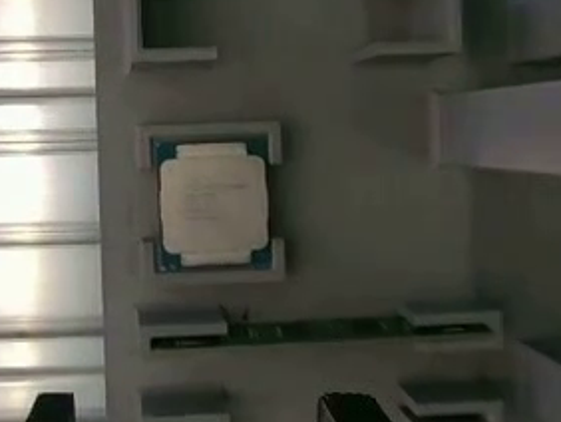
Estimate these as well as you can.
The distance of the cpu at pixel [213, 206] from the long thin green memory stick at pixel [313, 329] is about 6.8 cm.
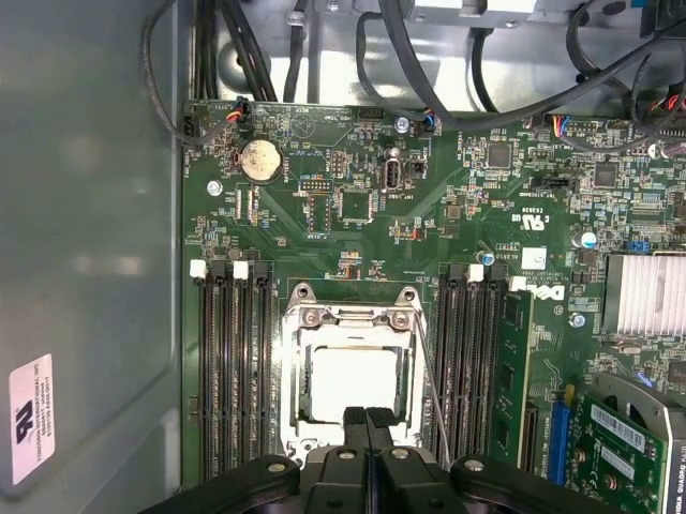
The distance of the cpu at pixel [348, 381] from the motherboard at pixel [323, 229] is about 8.1 cm.
